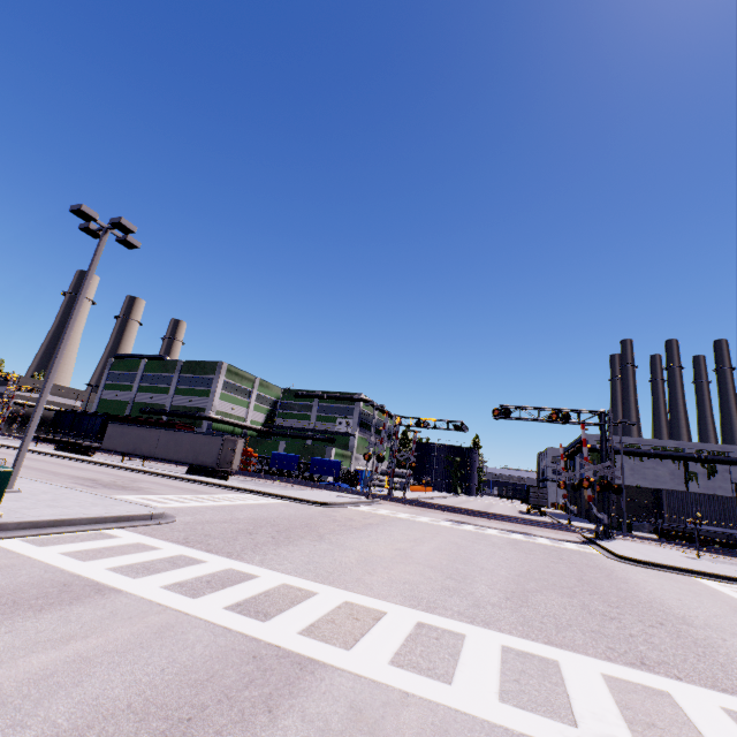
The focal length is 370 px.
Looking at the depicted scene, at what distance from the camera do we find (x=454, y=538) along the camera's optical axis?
56.6 feet

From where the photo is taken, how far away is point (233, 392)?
5712 centimetres

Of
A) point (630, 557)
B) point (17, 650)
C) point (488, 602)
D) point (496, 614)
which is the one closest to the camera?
point (17, 650)

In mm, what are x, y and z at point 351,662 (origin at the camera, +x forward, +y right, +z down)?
(4816, -218, 3846)

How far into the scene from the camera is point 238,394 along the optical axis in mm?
58344

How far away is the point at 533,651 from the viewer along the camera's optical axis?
19.6 feet

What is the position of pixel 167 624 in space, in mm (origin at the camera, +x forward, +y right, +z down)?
(5137, -2801, 3572)

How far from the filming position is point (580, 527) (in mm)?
30688

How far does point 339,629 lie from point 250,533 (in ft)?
23.4

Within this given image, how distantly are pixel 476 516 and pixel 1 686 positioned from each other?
98.4ft

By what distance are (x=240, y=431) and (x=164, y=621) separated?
186 feet

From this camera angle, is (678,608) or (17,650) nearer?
(17,650)

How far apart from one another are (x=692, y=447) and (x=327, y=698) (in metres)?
55.1

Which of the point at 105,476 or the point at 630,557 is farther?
the point at 105,476

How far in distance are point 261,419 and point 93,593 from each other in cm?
5988

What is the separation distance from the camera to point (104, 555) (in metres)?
7.71

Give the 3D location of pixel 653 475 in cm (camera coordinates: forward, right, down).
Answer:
(4441, 3435, 1284)

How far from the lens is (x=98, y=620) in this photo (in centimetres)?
500

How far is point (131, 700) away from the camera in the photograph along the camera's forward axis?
355 centimetres

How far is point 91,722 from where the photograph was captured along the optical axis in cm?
321

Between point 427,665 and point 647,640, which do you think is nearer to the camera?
point 427,665

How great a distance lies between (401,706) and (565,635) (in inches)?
180

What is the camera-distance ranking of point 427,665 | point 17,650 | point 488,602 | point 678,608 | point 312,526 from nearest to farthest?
point 17,650 < point 427,665 < point 488,602 < point 678,608 < point 312,526
